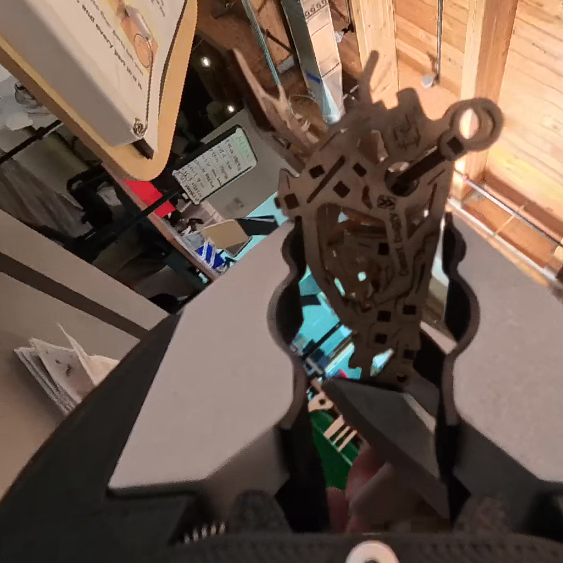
(1) what is distance of the point at (145, 256) to the camera
Use millimeters. A rough figure will do. Reply in plain English.
Solution: The camera is separated from the point at (145, 256) by 3265 mm.
(2) Taking depth into account, what's the distance between the point at (303, 26) and the wooden model located at (361, 194)? Use millimeters. A rough figure will do. Reply in plain English.
Solution: As the crow flies, the point at (303, 26) to the wooden model located at (361, 194) is 4250 mm.
(3) Which object, the point at (303, 26) or the wooden model located at (361, 194), has more distance to the camera? Reply in plain English.
Solution: Of the pair the point at (303, 26) and the wooden model located at (361, 194), the one farther out is the point at (303, 26).
(4) What's the range from the camera to the point at (176, 67)? Use millimeters. A rough figure will do. Reply in plain English.
Solution: In this image, the depth of the point at (176, 67) is roughly 398 mm.
(5) If I'm looking through this camera, how far away is the point at (466, 163)? Use millimeters. A rough figure will do. Reply in plain English.
Solution: The distance from the camera to the point at (466, 163) is 3916 mm.
(6) Depth reading at the point at (552, 497)? Use millimeters. A rough figure will do. Reply in plain English.
Solution: The estimated depth of the point at (552, 497) from the camera is 55 mm.
(7) distance camera the point at (161, 51)
Use millimeters. A rough figure will do. Reply in plain English.
Solution: From the viewpoint of this photo, the point at (161, 51) is 370 mm away.
